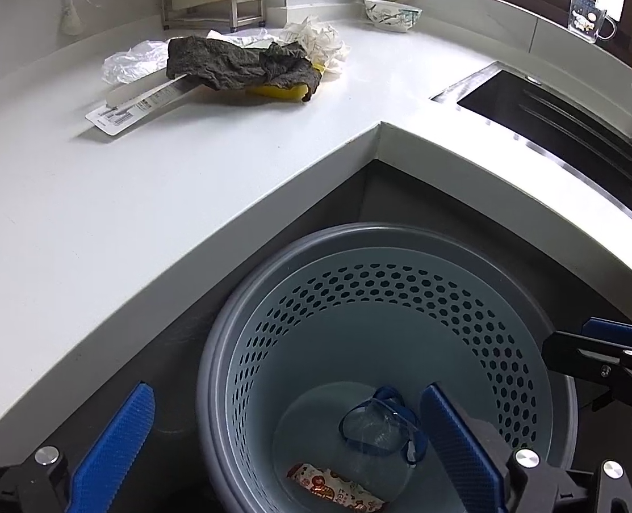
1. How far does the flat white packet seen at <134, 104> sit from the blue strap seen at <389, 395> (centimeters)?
Around 43.3 cm
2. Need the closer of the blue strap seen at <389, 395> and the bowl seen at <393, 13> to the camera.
The blue strap
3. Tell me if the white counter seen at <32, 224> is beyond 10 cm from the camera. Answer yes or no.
Yes
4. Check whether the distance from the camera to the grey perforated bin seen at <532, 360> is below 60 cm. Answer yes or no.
Yes
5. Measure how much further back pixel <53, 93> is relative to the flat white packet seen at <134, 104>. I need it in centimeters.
Around 8.9 cm
